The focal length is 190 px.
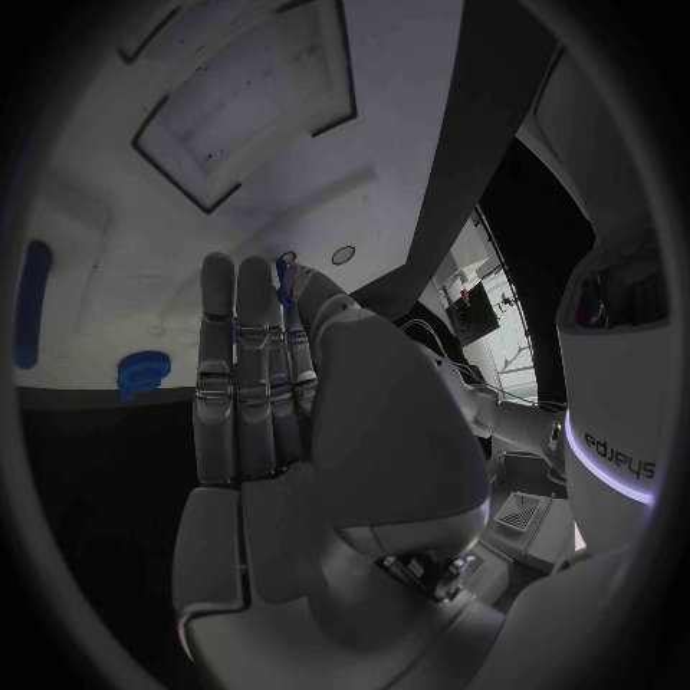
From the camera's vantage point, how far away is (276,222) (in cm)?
10.3

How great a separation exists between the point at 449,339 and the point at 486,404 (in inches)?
43.70

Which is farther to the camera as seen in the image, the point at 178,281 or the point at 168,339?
the point at 168,339

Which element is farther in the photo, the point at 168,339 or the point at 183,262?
the point at 168,339

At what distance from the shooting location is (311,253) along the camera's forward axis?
143 millimetres

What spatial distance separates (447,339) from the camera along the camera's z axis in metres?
1.387

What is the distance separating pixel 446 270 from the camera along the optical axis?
1394mm

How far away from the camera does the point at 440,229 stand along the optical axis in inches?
8.06

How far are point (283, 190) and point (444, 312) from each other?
172.6cm

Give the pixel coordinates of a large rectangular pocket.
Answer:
(245, 88)

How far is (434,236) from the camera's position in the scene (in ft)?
0.711

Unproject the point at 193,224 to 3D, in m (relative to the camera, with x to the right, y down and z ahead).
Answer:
(-0.076, -0.050, 0.076)

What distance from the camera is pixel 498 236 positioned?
0.889 metres

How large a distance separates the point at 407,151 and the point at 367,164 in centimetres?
2.9

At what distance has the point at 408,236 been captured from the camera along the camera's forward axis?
0.622 feet

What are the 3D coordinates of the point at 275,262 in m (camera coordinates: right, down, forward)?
(-0.047, -0.049, 0.133)

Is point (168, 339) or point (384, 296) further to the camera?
point (384, 296)

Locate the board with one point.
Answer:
(171,214)

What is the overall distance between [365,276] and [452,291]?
5.378 ft
